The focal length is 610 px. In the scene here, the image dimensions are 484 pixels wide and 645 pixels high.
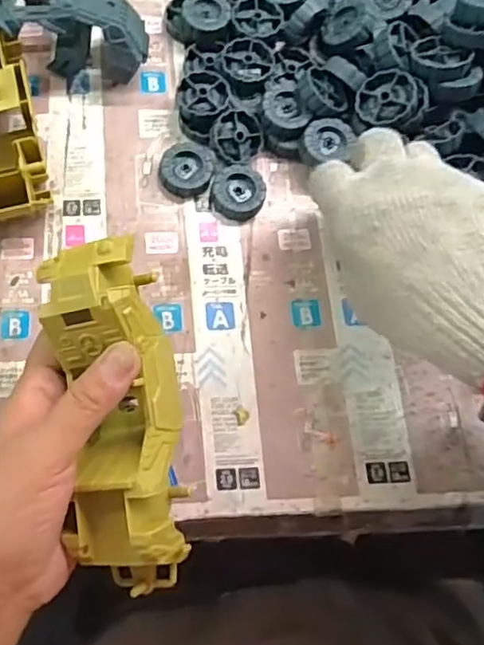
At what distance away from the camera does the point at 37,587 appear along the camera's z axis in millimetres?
278

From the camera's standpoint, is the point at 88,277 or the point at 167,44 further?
the point at 167,44

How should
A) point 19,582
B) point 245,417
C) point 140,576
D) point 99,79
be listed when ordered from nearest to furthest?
point 19,582, point 140,576, point 245,417, point 99,79

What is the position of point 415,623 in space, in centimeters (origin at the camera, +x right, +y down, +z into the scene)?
(11.0, 19.9, 45.6)

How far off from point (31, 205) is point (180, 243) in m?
0.11

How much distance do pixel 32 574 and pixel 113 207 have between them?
0.25 m

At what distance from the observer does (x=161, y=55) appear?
1.534 feet

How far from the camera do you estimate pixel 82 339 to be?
301 millimetres

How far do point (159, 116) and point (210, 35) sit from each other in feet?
0.25

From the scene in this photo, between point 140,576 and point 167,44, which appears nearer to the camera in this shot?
point 140,576

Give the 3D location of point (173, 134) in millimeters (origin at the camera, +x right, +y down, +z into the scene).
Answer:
(-54, -144, 451)

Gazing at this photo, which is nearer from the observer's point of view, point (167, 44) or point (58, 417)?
point (58, 417)

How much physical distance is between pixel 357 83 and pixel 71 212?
226 mm

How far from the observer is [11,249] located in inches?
15.96

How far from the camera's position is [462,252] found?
0.35m

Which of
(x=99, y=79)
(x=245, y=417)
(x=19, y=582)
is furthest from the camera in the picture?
(x=99, y=79)

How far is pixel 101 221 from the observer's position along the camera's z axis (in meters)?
0.42

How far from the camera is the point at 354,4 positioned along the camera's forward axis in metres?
0.47

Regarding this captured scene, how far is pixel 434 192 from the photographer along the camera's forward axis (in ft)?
1.19

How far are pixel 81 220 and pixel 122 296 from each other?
15.5 centimetres

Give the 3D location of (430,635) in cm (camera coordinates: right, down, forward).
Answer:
(12.0, 20.7, 45.7)

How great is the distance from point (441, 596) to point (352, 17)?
1.380 feet

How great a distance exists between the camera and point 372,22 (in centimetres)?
46.1
